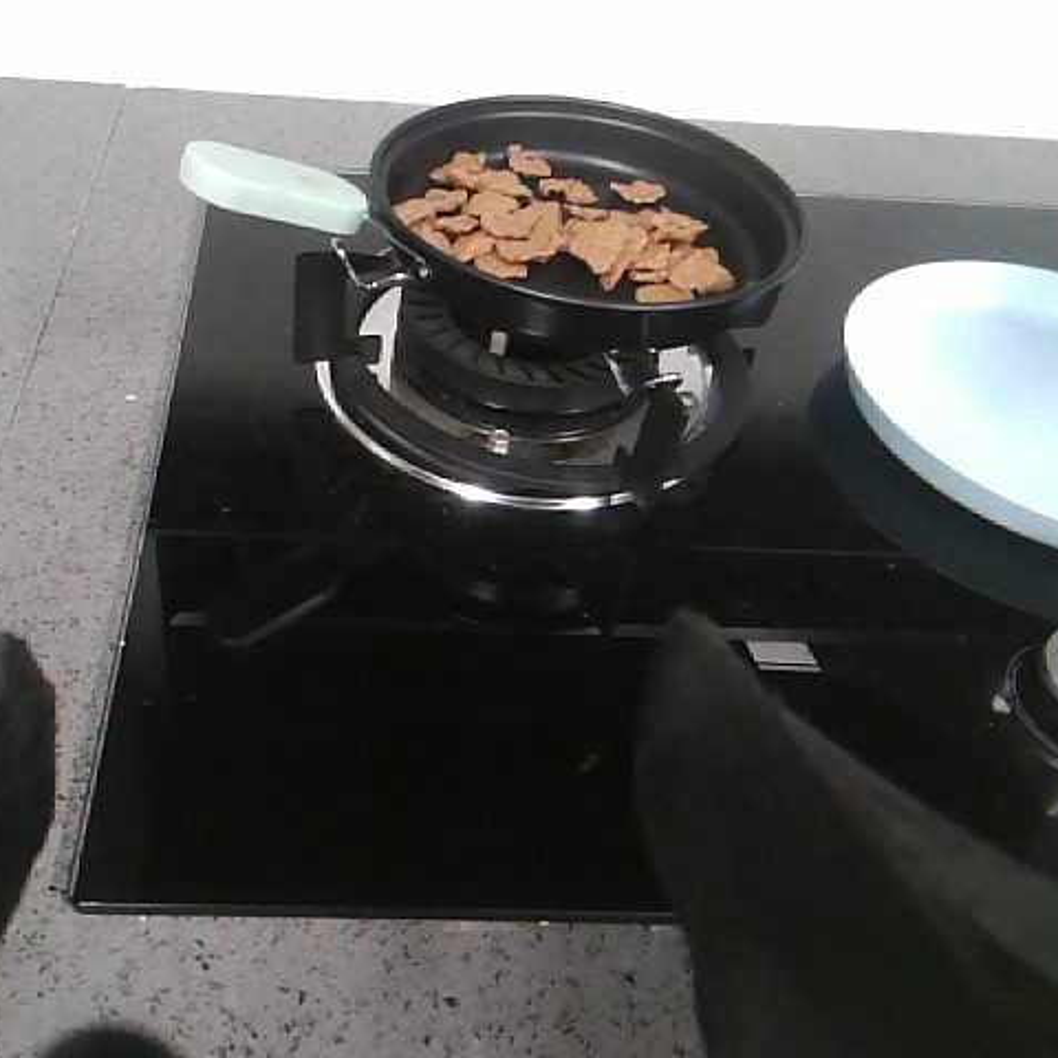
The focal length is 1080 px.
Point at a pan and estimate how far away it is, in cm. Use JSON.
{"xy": [589, 142], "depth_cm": 47.7}
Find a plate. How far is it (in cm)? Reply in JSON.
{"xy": [962, 347], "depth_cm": 49.6}
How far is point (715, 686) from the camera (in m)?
0.10
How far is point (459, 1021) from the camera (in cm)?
27.6
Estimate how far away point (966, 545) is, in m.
0.41
